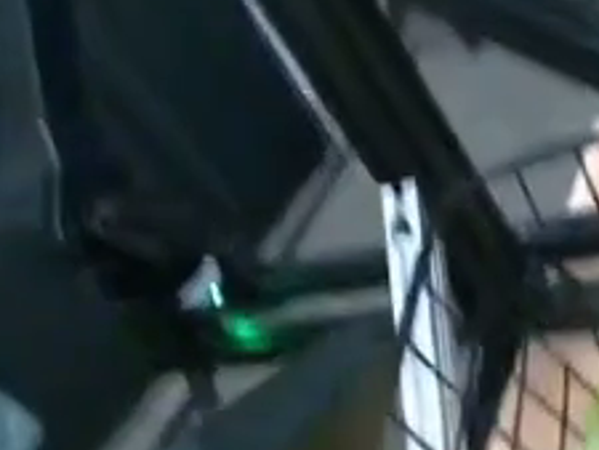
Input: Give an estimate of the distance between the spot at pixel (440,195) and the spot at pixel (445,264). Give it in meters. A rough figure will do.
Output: 0.04 meters.
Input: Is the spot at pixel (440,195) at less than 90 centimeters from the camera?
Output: Yes.
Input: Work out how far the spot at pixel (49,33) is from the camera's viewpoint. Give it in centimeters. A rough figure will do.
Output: 53 centimeters.
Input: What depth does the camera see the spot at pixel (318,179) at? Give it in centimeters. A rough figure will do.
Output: 288 centimeters.
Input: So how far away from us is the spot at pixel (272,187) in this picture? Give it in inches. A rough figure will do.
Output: 108 inches.
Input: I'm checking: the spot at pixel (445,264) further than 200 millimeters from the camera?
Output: Yes.
